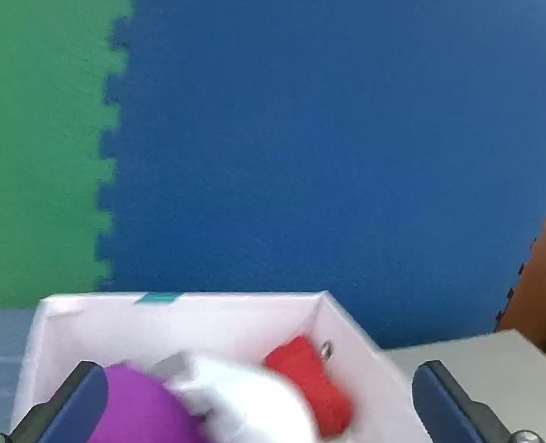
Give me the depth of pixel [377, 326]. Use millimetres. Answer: Its depth is about 712 mm.
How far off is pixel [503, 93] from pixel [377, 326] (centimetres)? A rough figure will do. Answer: Roughly 54 cm in a straight line.
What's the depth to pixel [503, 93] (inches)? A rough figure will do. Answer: Looks like 22 in.
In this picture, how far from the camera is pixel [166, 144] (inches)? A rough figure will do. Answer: It's roughly 18 in from the lens.
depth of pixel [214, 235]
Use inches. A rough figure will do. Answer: 21 in or so.
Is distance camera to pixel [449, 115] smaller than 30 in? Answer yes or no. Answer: yes
